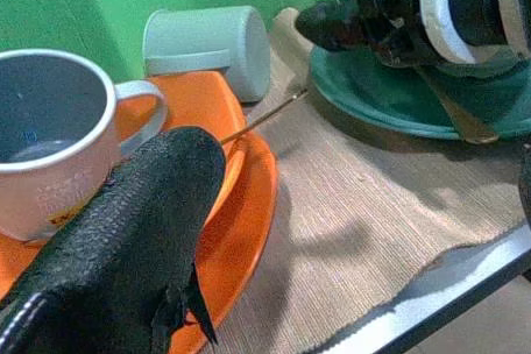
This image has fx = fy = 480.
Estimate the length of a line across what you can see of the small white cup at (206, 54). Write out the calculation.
Physical size ≈ 9.7 cm
Endpoints: (143, 54), (269, 54)
Size in pixels = 269 - 143 = 126 px
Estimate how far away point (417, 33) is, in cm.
23.9
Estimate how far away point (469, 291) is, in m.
0.222
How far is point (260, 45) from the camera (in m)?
0.377
